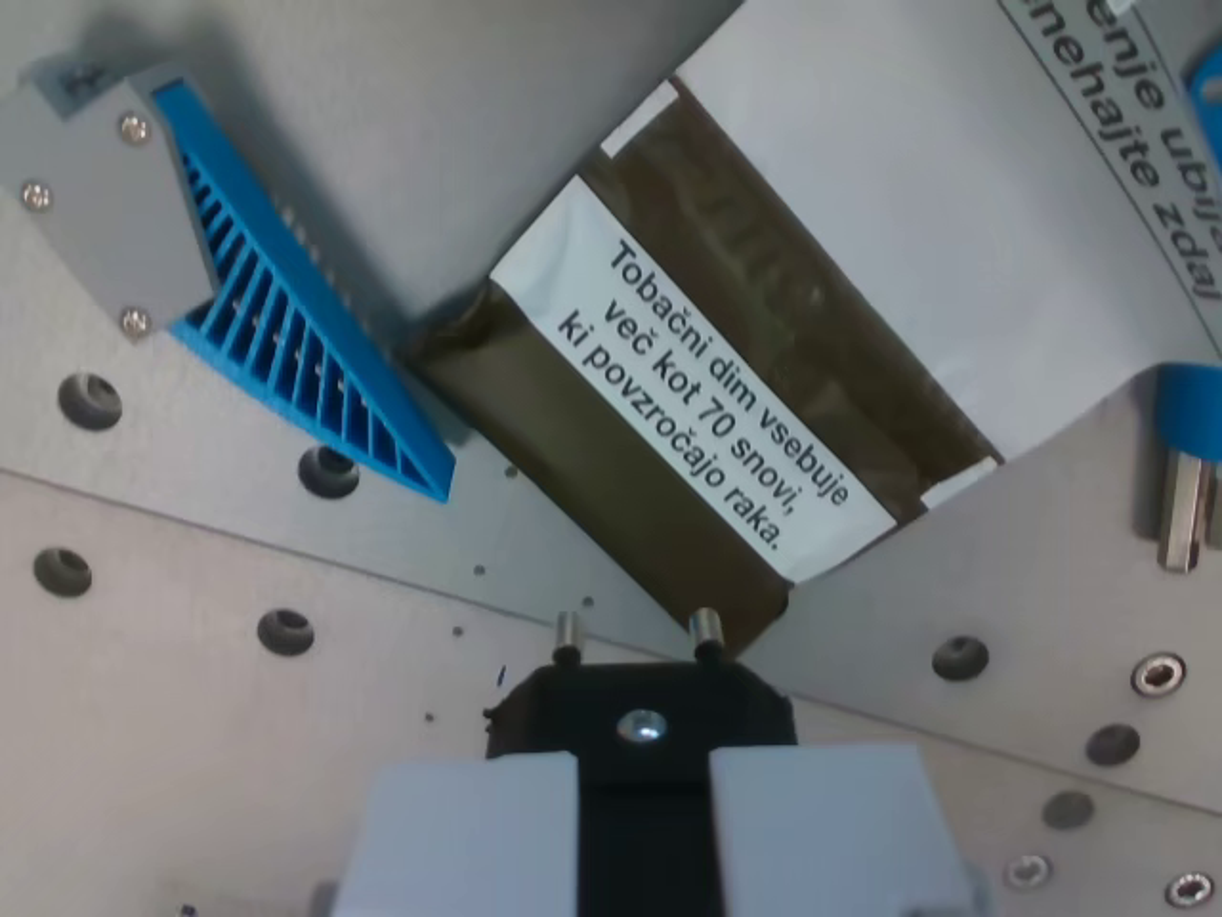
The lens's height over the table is 31.4 cm.
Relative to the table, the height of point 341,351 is 3.0 cm.
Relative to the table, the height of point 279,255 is 2.5 cm.
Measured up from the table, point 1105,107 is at 4.1 cm.
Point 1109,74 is 4.7 cm above the table.
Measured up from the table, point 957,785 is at 0.0 cm.
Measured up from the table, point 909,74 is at 1.5 cm.
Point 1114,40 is 5.2 cm above the table.
